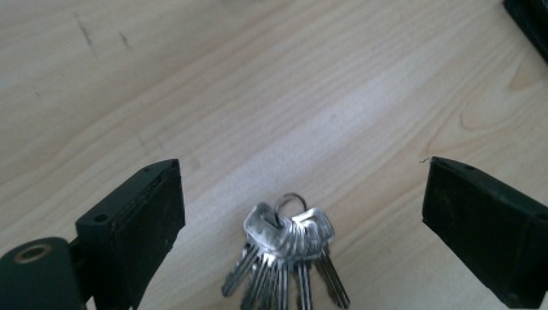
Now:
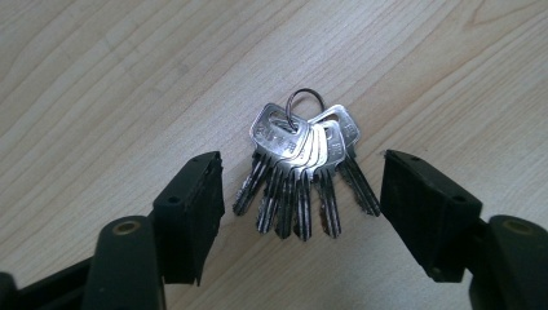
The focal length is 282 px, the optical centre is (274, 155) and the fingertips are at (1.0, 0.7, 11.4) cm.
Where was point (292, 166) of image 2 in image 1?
[275, 257]
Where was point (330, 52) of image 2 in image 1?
[315, 163]
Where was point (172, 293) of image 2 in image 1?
out of view
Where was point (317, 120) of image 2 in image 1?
[299, 220]
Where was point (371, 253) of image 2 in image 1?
out of view
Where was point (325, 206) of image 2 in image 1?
[301, 295]
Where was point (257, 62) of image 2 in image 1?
[256, 167]
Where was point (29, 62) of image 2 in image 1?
[74, 148]
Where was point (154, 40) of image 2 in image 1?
[177, 141]
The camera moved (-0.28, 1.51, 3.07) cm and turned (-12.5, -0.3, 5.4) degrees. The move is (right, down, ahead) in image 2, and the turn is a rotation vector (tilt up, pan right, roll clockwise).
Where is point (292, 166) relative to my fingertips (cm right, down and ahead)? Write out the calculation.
Same point in image 1: (275, 257)
Lens distortion: small
Corrected for the turn = (275, 257) rotated by (12.5, 0.3, -5.4) degrees = (283, 191)
Disparity in y = 191 − 166 = 25 px
Pixels from centre = 191 − 155 = 36 px
Depth = (focal length × move down − pixels from centre × move ahead) / disparity = (282 × 1.51 − 36 × 3.07) / 25 = (425.82 − 110.52) / 25 = 315.3 / 25 = 12.6 cm
Right of the camera = (x − centre x) × depth / focal length = (292 − 274) × 12.6 / 282 = 0.8 cm
Down from the camera = (y − centre y) × depth / focal length = (166 − 155) × 12.6 / 282 = 0.5 cm
Offset = (right, down, depth) − fingertips = (0.8, 0.5, 12.6) − (1.0, 0.7, 11.4) = (-0.2, -0.2, 1.2) cm
Between the fingers? maybe
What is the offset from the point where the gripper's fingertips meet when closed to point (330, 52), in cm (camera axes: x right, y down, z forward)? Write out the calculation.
Same point in image 1: (315, 163)
Lens distortion: small
Corrected for the turn = (315, 163) rotated by (12.5, 0.3, -5.4) degrees = (315, 97)
Disparity in y = 97 − 52 = 45 px
Pixels from centre = 97 − 155 = -58 px
Depth = (focal length × move down − pixels from centre × move ahead) / disparity = (282 × 1.51 − (-58) × 3.07) / 45 = (425.82 − (-178.06)) / 45 = 603.88 / 45 = 13.4 cm
Right of the camera = (x − centre x) × depth / focal length = (330 − 274) × 13.4 / 282 = 2.7 cm
Down from the camera = (y − centre y) × depth / focal length = (52 − 155) × 13.4 / 282 = -4.9 cm
Offset = (right, down, depth) − fingertips = (2.7, -4.9, 13.4) − (1.0, 0.7, 11.4) = (1.7, -5.6, 2.0) cm
Between the fingers? no
